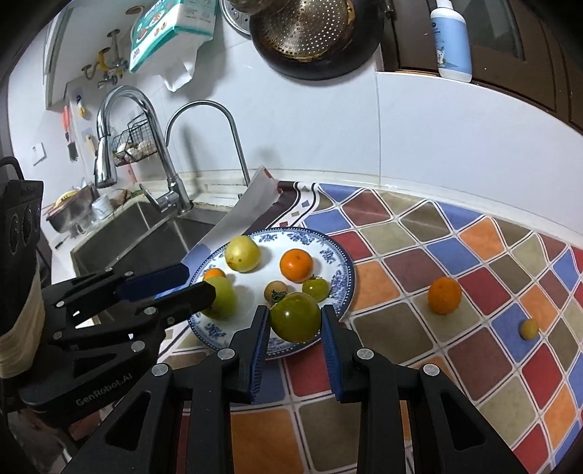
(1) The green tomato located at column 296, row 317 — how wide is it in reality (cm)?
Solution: 2.6 centimeters
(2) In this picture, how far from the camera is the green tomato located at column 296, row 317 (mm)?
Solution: 106 millimeters
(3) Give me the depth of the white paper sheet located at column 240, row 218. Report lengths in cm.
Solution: 38.8 centimeters
